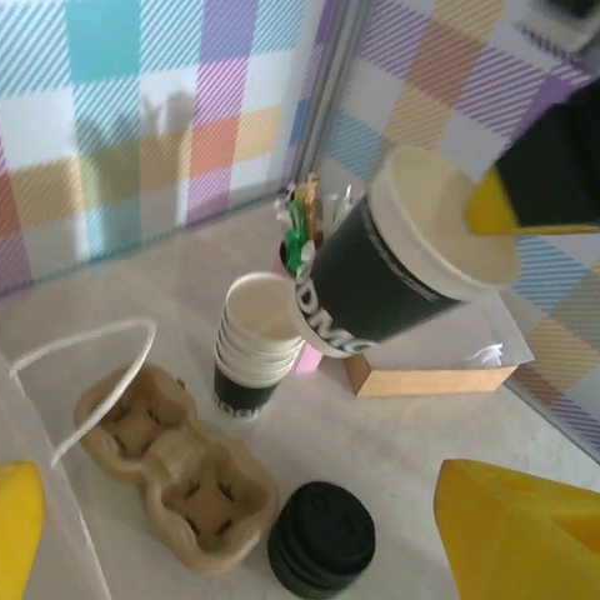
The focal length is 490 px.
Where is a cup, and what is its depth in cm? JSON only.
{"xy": [404, 259], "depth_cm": 23.0}
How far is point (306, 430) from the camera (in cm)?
59.0
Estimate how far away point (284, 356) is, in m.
0.473
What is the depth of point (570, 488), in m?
0.077
